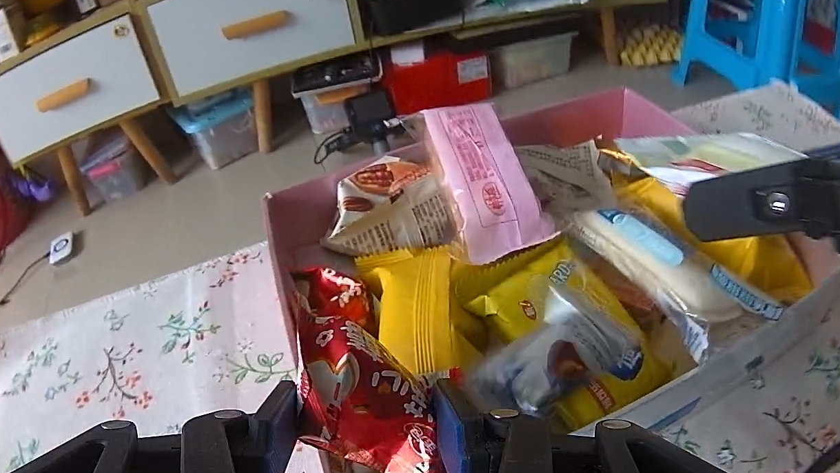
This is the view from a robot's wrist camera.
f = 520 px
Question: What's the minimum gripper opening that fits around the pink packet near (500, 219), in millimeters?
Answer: 36 mm

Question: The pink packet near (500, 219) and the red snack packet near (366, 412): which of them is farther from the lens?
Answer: the pink packet

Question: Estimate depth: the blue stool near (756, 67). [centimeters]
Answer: 77.2 cm

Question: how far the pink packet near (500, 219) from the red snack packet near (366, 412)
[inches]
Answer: 4.3 in

